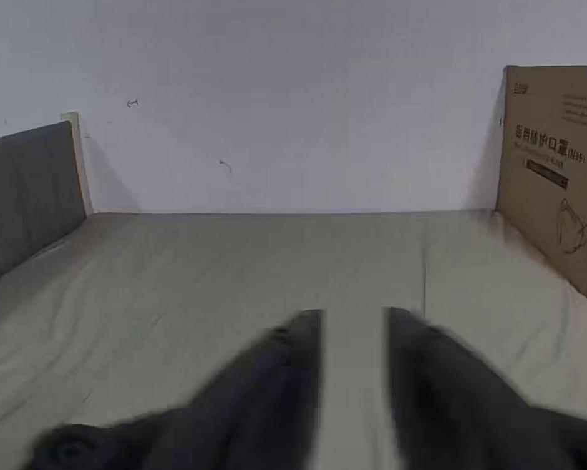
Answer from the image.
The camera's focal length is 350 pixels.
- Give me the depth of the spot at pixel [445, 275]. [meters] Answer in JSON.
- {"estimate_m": 0.751}
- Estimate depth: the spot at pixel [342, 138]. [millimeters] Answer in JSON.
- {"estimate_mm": 1059}
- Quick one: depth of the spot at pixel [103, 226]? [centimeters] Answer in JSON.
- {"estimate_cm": 112.2}
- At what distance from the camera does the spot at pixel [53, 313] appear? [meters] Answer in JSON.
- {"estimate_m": 0.673}
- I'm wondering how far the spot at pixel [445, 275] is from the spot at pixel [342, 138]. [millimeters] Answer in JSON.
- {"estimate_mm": 535}
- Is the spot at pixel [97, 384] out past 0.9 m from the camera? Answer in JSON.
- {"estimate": false}
